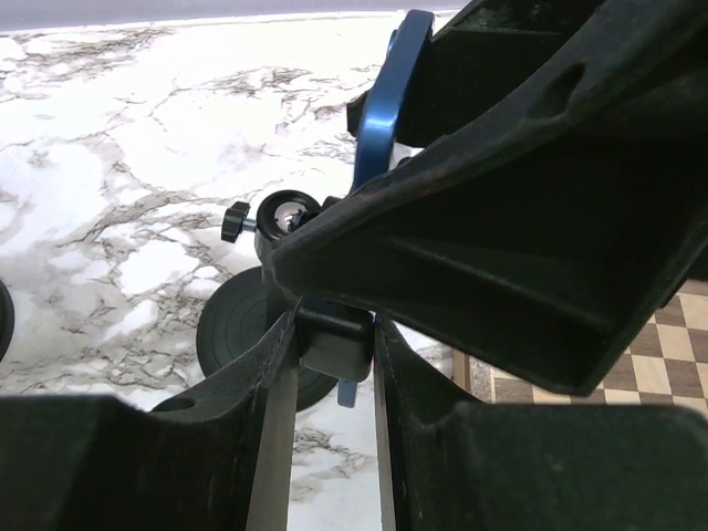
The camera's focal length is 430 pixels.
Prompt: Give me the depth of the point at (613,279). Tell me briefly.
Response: In camera coordinates, the point at (613,279) has a depth of 81 millimeters.

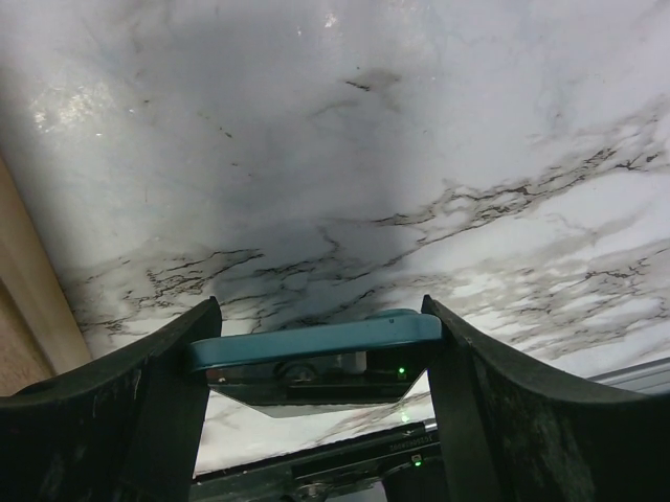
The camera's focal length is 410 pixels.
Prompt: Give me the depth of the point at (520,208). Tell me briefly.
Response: In camera coordinates, the point at (520,208) has a depth of 149 millimeters.

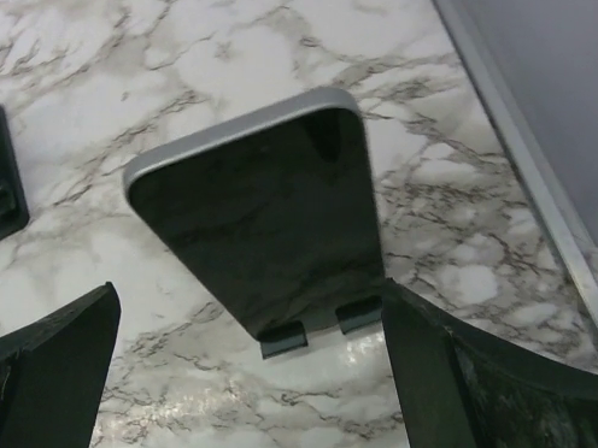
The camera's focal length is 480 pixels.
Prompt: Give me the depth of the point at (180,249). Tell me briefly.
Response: In camera coordinates, the point at (180,249) has a depth of 156 millimeters.

